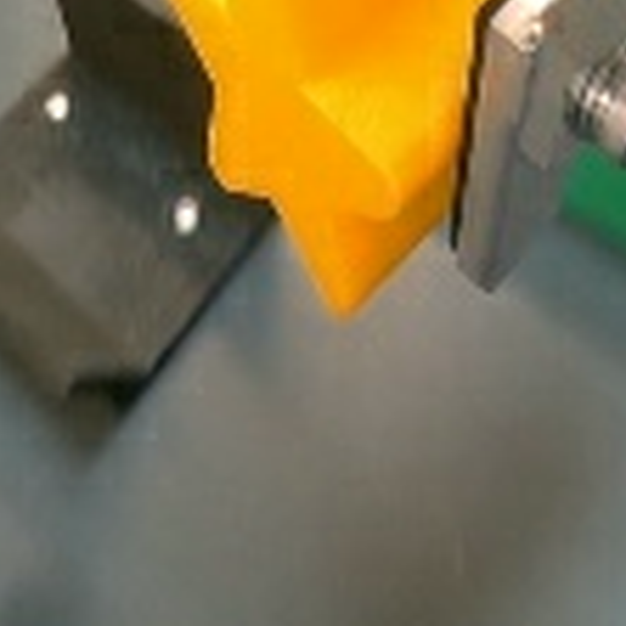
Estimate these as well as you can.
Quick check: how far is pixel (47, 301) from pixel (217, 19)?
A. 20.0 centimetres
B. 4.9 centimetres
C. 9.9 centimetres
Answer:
A. 20.0 centimetres
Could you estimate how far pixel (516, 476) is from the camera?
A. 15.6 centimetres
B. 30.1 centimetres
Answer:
B. 30.1 centimetres
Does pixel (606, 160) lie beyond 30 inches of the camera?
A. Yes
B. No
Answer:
B. No
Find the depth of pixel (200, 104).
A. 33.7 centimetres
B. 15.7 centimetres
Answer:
A. 33.7 centimetres
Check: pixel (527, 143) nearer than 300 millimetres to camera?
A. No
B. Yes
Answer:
B. Yes
